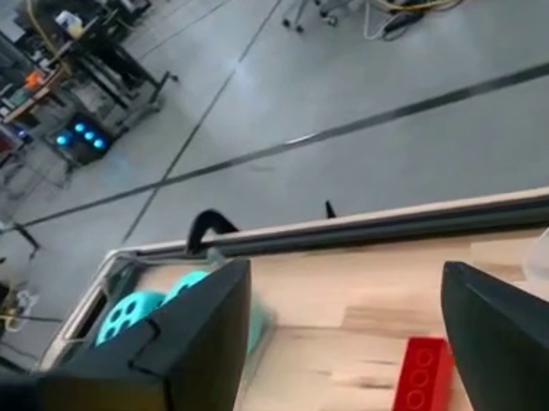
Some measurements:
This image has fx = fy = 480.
**What's the depth to pixel (x=274, y=224), in m? No need to be exact.**
2.3 metres

**Tell me the distance from the camera to pixel (x=267, y=34). I need it in m. No need to be exact.**
4.3 metres

**What's the z-distance of pixel (x=397, y=8) from the camera, in m? No need to be exact.**
2.9 metres

